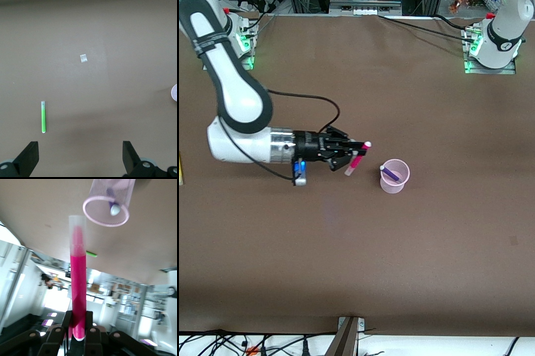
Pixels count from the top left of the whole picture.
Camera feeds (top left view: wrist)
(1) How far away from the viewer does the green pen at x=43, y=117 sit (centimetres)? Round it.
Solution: 58 cm.
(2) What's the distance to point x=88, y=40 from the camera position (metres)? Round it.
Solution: 0.58 m.
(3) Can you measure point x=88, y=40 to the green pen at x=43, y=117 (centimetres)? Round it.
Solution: 36 cm.
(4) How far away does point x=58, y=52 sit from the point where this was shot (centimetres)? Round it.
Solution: 58 cm.
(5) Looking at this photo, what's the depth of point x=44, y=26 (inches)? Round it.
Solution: 23 in.
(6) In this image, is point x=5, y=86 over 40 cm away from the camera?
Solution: Yes.
